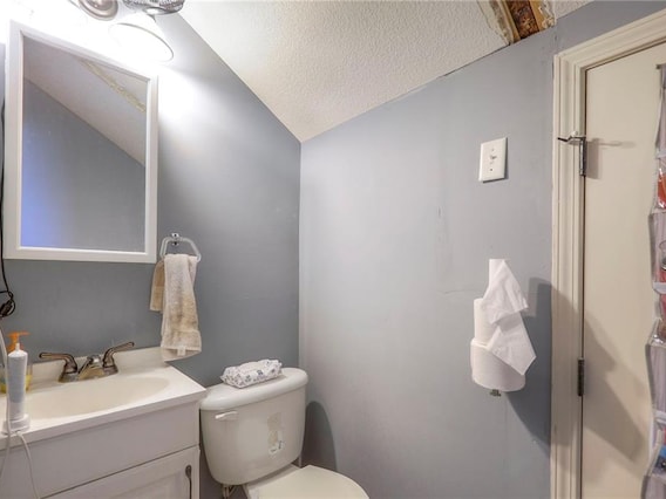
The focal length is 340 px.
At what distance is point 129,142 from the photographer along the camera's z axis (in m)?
1.28

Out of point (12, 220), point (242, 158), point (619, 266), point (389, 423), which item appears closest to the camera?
point (619, 266)

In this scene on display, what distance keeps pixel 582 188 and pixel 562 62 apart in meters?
0.34

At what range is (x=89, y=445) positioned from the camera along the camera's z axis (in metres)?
0.90

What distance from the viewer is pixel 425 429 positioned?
3.95ft

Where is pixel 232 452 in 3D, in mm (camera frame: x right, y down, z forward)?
(-372, 755, 1247)

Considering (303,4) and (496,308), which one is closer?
(496,308)

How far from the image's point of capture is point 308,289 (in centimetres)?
174

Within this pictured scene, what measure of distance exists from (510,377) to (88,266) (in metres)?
1.41

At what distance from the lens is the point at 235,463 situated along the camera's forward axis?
1.25 meters

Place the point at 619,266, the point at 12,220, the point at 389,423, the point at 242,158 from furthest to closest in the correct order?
the point at 242,158, the point at 389,423, the point at 12,220, the point at 619,266

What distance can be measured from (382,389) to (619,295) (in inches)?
34.1

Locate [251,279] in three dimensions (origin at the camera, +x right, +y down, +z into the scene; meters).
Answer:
(-0.39, 0.14, 1.61)

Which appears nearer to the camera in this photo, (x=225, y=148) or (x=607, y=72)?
(x=607, y=72)

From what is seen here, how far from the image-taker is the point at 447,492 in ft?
3.73

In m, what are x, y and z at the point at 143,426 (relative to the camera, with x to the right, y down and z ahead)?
(-0.55, 0.52, 0.98)

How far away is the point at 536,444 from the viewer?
3.03 feet

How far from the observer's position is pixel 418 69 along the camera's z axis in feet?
3.92

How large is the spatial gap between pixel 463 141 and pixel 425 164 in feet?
0.50

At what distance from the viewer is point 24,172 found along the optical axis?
1066 mm

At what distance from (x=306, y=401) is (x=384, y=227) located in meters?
1.01

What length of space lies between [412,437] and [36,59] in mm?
1835

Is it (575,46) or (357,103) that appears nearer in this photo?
(575,46)
